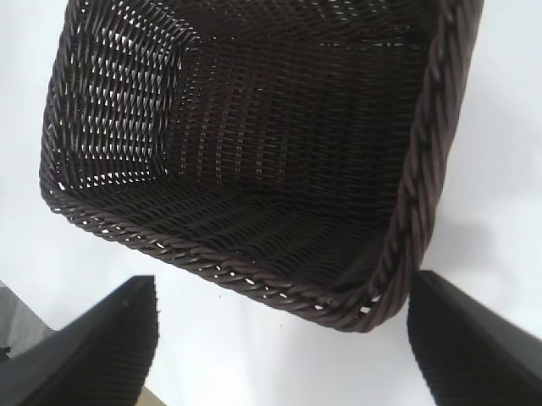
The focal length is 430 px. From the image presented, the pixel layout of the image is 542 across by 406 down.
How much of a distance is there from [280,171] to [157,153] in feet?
0.41

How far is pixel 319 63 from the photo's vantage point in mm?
308

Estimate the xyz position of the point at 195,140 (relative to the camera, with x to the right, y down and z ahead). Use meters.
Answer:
(-0.065, -0.043, 0.359)

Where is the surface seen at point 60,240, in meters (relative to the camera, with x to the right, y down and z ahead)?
(-0.235, 0.052, 0.481)

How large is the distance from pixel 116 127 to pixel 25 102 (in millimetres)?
275

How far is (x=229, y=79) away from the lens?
1.145 ft

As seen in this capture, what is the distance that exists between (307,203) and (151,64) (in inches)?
7.17

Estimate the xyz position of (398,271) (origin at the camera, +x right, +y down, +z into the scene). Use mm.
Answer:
(49, 31, 172)

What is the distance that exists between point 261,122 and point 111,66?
0.13 meters

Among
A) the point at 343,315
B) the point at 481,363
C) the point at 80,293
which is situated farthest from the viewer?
the point at 80,293

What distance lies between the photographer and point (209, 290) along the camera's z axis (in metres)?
0.36

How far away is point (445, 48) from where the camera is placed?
0.17 metres

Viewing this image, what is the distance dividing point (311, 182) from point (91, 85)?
0.18 meters

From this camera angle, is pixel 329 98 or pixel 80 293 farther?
pixel 80 293

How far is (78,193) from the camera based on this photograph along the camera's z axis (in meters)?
0.32

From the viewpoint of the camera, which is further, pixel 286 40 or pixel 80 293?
pixel 80 293

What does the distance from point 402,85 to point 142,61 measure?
0.691 ft

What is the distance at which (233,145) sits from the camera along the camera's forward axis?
0.34m

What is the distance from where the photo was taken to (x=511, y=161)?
9.51 inches

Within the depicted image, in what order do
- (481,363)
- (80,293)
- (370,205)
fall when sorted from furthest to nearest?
(80,293) > (370,205) > (481,363)

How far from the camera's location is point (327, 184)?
294 millimetres

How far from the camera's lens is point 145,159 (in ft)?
1.22

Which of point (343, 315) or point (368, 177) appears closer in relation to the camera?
point (343, 315)
